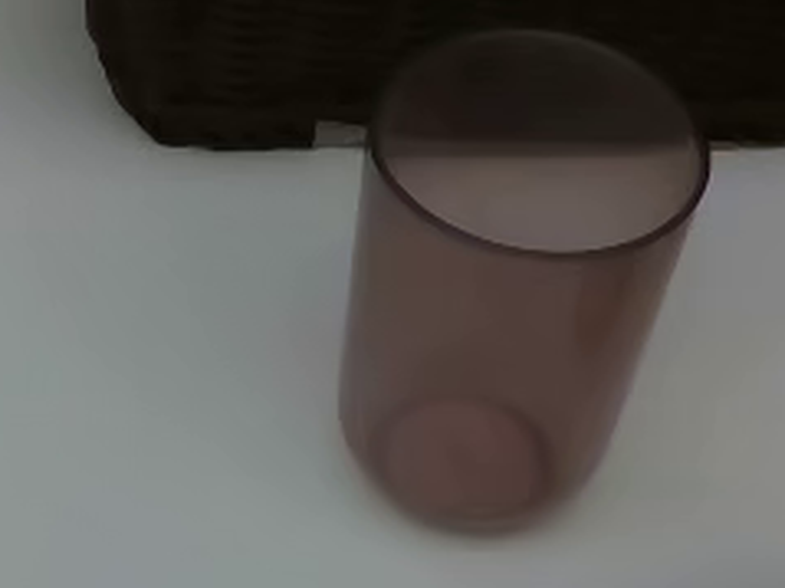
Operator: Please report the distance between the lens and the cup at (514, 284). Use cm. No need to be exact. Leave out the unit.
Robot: 39
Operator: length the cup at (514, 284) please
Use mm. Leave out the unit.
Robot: 112
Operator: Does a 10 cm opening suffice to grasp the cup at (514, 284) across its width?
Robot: Yes.
